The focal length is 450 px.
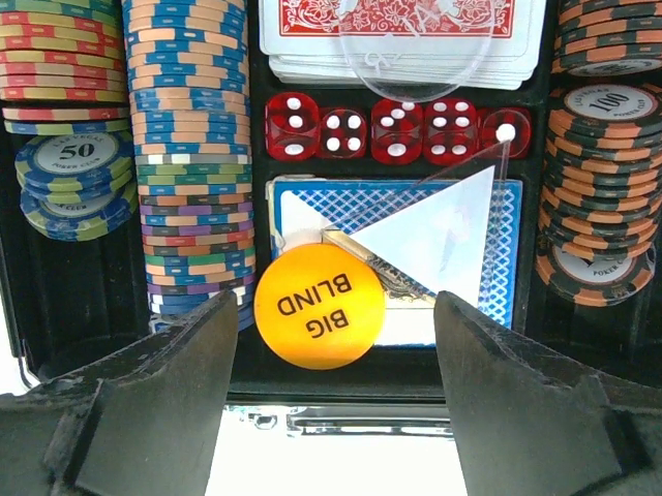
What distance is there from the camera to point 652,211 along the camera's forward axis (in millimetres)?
142

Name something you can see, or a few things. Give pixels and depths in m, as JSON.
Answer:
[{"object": "blue deck", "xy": [503, 271], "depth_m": 0.161}, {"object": "red deck", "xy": [302, 41], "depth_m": 0.143}]

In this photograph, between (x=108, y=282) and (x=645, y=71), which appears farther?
(x=108, y=282)

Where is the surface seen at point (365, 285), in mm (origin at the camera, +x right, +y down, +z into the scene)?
(12, 13, 156)

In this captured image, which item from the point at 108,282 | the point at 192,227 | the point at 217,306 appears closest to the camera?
the point at 217,306

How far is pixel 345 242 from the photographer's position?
157 mm

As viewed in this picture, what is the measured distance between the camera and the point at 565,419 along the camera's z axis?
0.064 meters

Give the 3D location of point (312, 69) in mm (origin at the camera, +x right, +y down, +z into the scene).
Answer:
(-6, -59, 147)

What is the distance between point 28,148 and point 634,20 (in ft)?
0.658

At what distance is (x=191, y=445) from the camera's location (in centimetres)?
10.1

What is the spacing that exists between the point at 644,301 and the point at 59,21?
0.742 ft

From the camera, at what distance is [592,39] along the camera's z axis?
132 mm

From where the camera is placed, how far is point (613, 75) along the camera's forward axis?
0.501ft

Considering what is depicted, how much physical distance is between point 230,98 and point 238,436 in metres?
0.158

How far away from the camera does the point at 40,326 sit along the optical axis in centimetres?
18.0

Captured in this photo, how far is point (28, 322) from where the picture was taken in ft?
0.577

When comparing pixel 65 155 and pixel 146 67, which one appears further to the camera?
pixel 65 155

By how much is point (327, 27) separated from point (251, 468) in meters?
0.200
